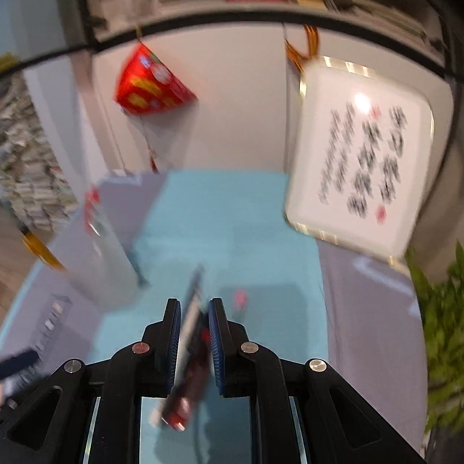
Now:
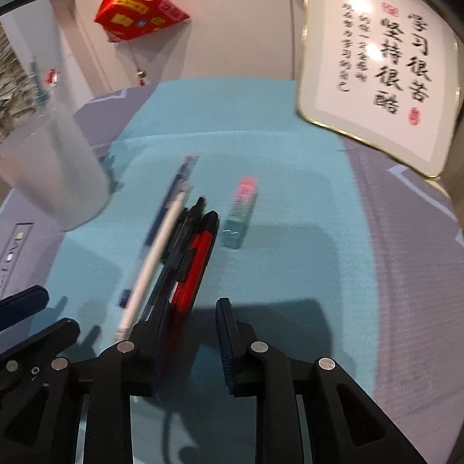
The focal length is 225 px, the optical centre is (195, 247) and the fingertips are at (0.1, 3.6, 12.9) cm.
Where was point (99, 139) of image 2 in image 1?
[122, 230]
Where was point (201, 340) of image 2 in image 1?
[207, 385]
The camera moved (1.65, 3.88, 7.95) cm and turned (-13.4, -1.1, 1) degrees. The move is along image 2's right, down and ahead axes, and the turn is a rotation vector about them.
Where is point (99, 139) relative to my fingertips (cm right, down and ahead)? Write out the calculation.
Same point in image 1: (122, 230)
Lens distortion: too large to triangulate
Estimated depth ≈ 25.2 cm
Right of the camera ≈ -12.6 cm
Down from the camera ≈ -14.2 cm
Offset = (right, down, depth) - fingertips = (-12.6, -14.2, 25.2) - (0.1, 3.6, 12.9) = (-12.7, -17.8, 12.3) cm
Between the fingers? no
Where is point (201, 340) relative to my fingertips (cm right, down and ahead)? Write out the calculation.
Same point in image 1: (207, 385)
Lens distortion: too large to triangulate
Estimated depth ≈ 12.2 cm
Right of the camera ≈ 0.4 cm
Down from the camera ≈ 5.4 cm
Offset = (right, down, depth) - fingertips = (0.4, 5.4, 12.2) - (0.1, 3.6, 12.9) = (0.3, 1.8, -0.7) cm
Between the fingers? maybe
